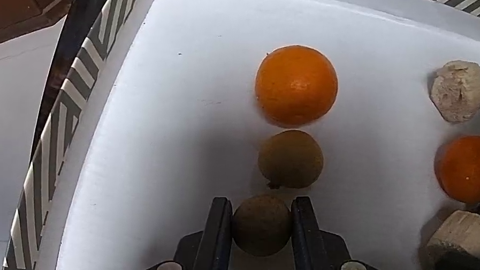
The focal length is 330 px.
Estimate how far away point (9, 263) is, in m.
0.084
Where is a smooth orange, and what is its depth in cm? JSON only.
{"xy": [295, 81], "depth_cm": 12.5}
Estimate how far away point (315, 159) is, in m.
0.128
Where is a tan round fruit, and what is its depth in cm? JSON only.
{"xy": [263, 218], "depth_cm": 11.1}
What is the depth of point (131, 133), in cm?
14.4
